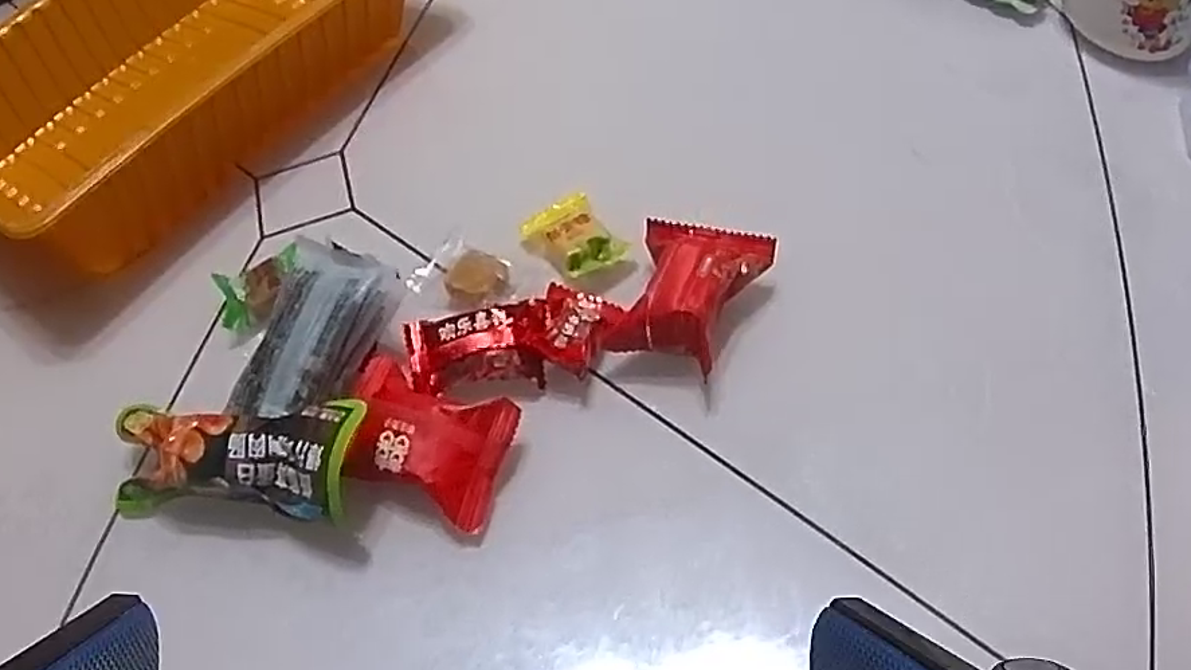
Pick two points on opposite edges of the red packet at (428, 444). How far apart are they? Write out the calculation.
Physical size ≈ 5.0 cm
Edge pixels: (363, 420), (498, 470)
Apparent size = √((498 - 363)² + (470 - 420)²) = 144 px
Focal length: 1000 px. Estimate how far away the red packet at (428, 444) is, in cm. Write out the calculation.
Depth = focal length · physical size / apparent size = 1000 · 5.0 / 144 = 34.7 cm
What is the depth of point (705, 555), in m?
0.32
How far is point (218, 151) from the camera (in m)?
0.47
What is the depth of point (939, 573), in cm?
30.0
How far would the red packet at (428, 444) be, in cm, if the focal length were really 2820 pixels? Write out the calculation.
Depth = focal length · physical size / apparent size = 2820 · 5.0 / 144 = 97.9 cm
